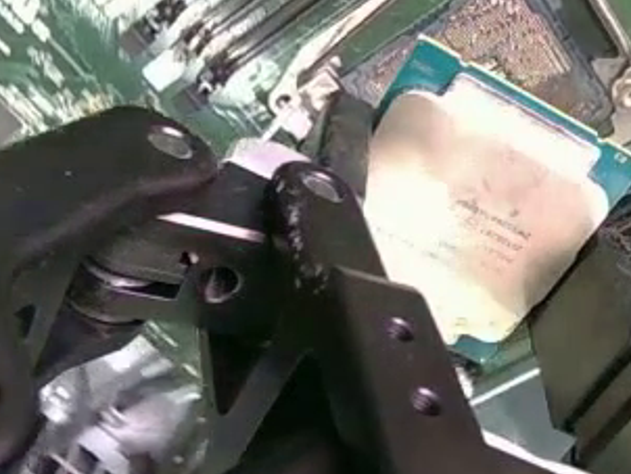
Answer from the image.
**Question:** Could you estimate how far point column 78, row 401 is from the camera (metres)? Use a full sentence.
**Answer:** From the lens, point column 78, row 401 is about 0.331 m away.

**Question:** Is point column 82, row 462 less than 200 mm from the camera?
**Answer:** no

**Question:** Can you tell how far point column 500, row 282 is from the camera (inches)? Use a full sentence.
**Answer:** The estimated depth of point column 500, row 282 from the camera is 5.6 in.

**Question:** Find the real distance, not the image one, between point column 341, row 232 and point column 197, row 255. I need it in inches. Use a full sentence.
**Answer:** The vector from point column 341, row 232 to point column 197, row 255 has a length of 0.7 in.

